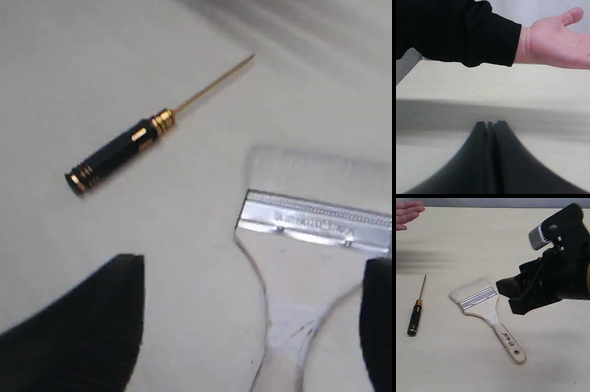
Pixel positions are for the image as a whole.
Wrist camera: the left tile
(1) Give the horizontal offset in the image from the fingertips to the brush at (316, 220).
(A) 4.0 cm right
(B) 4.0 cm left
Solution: (A)
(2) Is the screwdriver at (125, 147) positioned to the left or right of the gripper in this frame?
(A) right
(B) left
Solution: (B)
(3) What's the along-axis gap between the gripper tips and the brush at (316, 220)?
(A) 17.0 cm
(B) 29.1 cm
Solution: (A)
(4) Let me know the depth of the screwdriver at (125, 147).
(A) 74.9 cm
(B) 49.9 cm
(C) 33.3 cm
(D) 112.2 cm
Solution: (C)
